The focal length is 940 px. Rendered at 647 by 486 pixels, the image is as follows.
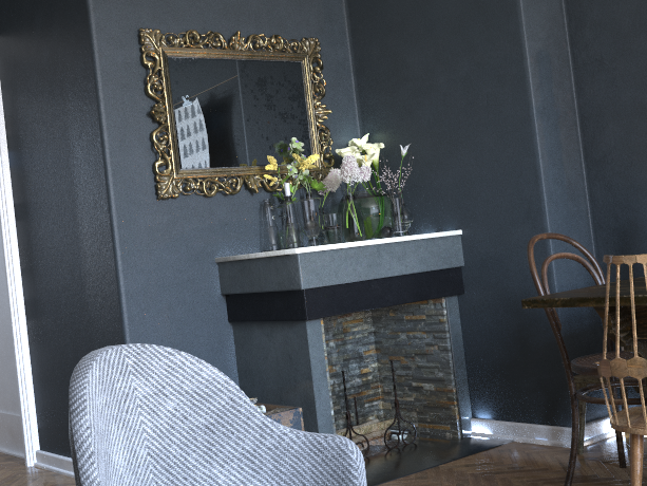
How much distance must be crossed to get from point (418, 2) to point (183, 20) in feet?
3.76

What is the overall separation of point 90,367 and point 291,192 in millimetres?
2942

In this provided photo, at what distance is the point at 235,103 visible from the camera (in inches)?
174

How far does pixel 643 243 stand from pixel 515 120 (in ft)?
2.46

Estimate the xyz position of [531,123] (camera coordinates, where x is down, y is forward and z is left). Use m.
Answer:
(-0.52, 4.12, -0.89)

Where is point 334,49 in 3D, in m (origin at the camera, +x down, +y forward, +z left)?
(-1.01, 4.88, -0.05)

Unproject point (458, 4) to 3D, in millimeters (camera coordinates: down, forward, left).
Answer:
(-1100, 4372, -621)

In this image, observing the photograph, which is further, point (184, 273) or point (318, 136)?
point (318, 136)

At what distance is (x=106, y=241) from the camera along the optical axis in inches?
159

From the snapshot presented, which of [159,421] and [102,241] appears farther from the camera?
[102,241]

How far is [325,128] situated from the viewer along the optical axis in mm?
4750

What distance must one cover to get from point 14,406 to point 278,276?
208 centimetres

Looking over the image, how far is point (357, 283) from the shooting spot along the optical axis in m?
4.07

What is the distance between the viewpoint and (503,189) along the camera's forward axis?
168 inches

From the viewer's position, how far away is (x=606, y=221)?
423cm

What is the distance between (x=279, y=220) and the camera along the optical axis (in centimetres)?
456

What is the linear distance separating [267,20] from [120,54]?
0.86m

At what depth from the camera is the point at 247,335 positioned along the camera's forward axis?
4.25m

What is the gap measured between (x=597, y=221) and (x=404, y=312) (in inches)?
39.5

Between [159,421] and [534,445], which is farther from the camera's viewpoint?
[534,445]

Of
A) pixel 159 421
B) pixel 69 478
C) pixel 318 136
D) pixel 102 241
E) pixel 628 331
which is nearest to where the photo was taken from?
pixel 159 421

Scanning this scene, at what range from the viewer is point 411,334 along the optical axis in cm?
464

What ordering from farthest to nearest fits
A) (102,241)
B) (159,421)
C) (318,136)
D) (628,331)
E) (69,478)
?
(318,136)
(69,478)
(102,241)
(628,331)
(159,421)
